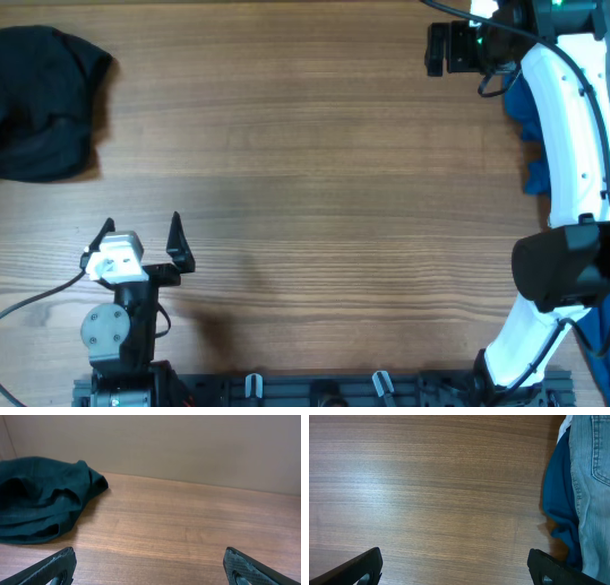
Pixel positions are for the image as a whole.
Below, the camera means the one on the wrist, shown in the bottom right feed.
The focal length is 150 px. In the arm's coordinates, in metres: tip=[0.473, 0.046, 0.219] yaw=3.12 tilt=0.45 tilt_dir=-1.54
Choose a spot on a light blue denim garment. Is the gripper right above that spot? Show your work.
Light blue denim garment: pixel (591, 481)
Spot straight below the gripper: (461, 519)
Error right in the picture: about 0.232 m
Error up in the picture: about 0.072 m
Picture right, in the arm's axes = (cos(yaw), sin(yaw)) = (cos(3.12), sin(3.12)) = (-1.000, 0.022)
Picture up, in the arm's axes = (-sin(yaw), cos(yaw)) = (-0.022, -1.000)
Move = error right * picture right + error up * picture up = 0.232 * (-1.000, 0.022) + 0.072 * (-0.022, -1.000) = (-0.234, -0.067) m
New position = tip + move = (0.473, 0.046) + (-0.234, -0.067) = (0.239, -0.021) m
Length of the move = sqrt((-0.234)^2 + (-0.067)^2) = 0.243 m
Lined up (within 0.02 m)? 0.243 >= 0.02, so no
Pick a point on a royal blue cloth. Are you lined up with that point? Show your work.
Royal blue cloth: pixel (561, 504)
Spot straight below the gripper: (461, 519)
Error right in the picture: about 0.193 m
Error up in the picture: about 0.030 m
Picture right, in the arm's axes = (cos(yaw), sin(yaw)) = (cos(3.12), sin(3.12)) = (-1.000, 0.022)
Picture up, in the arm's axes = (-sin(yaw), cos(yaw)) = (-0.022, -1.000)
Move = error right * picture right + error up * picture up = 0.193 * (-1.000, 0.022) + 0.030 * (-0.022, -1.000) = (-0.194, -0.026) m
New position = tip + move = (0.473, 0.046) + (-0.194, -0.026) = (0.279, 0.020) m
Length of the move = sqrt((-0.194)^2 + (-0.026)^2) = 0.196 m
Lined up (within 0.02 m)? 0.196 >= 0.02, so no
